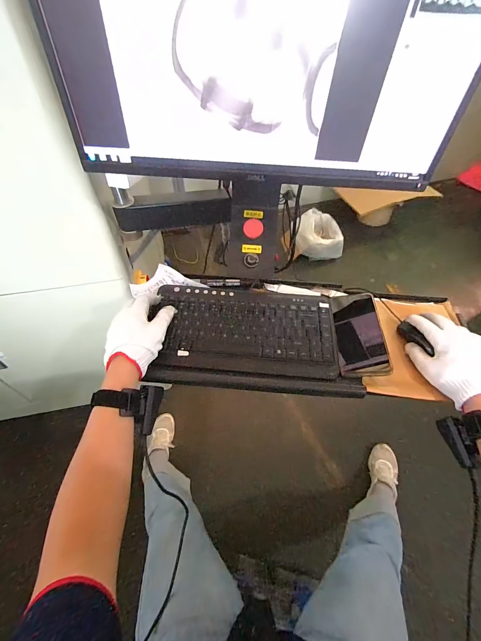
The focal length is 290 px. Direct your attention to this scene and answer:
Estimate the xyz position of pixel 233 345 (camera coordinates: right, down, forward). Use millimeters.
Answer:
(-12, 40, 472)

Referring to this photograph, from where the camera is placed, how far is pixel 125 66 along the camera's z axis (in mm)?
369

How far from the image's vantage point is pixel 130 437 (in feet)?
1.226

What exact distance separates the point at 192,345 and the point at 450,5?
0.521m

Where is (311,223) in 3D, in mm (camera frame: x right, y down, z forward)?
(448, -607, 1814)

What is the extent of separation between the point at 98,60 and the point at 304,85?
0.862ft

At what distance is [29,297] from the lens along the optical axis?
986mm

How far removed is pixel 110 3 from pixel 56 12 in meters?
0.064

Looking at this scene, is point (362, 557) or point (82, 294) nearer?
point (362, 557)

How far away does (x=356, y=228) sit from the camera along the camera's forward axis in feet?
6.540

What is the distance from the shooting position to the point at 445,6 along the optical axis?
323 millimetres

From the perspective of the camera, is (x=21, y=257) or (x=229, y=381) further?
(x=21, y=257)

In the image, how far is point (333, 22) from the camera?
0.331 m

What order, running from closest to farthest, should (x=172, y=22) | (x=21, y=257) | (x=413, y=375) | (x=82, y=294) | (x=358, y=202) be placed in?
(x=172, y=22) → (x=413, y=375) → (x=21, y=257) → (x=82, y=294) → (x=358, y=202)

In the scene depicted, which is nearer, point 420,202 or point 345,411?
point 345,411

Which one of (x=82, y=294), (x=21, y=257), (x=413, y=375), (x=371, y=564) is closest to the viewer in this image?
(x=413, y=375)

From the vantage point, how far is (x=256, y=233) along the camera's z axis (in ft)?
1.914

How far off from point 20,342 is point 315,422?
1149mm

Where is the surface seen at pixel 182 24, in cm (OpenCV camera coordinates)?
(-6.8, -35.1, 34.2)

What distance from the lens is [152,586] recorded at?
53.3 cm

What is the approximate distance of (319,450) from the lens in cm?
119.0

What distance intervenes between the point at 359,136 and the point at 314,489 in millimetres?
1188

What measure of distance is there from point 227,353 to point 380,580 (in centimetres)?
59.6
